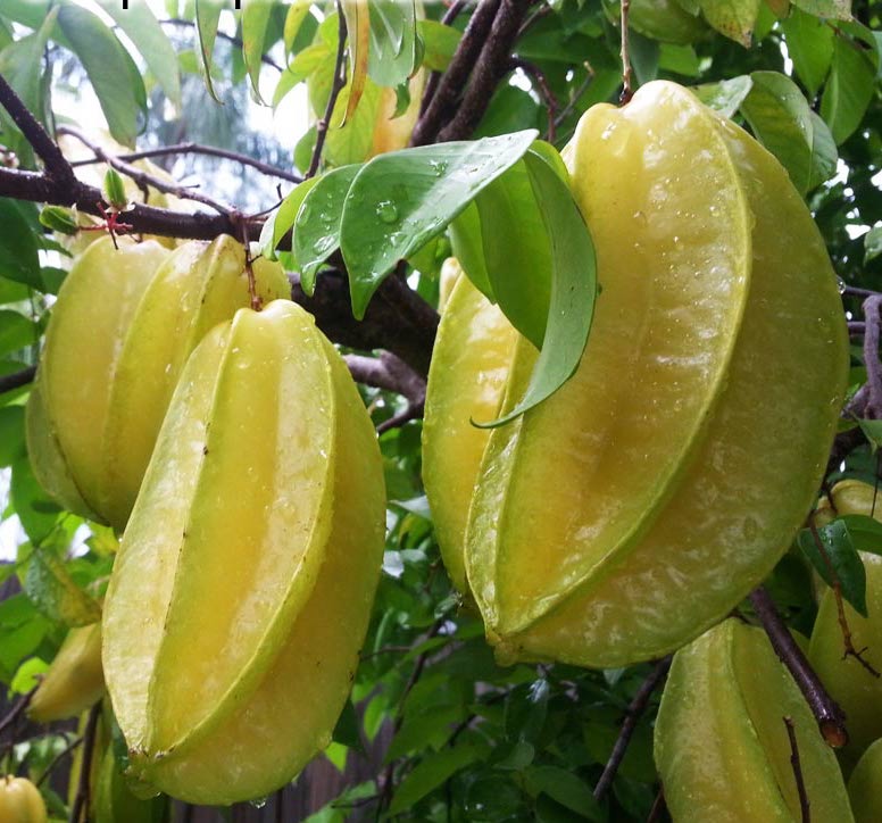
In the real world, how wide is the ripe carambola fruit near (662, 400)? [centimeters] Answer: Close to 7.4 centimeters.
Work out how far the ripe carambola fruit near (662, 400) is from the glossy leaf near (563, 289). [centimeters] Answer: Looks like 3.1 centimeters.
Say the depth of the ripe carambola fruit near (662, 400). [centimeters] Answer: About 25.2 centimeters from the camera.
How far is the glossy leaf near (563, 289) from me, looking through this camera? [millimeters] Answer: Looks like 237 millimeters.
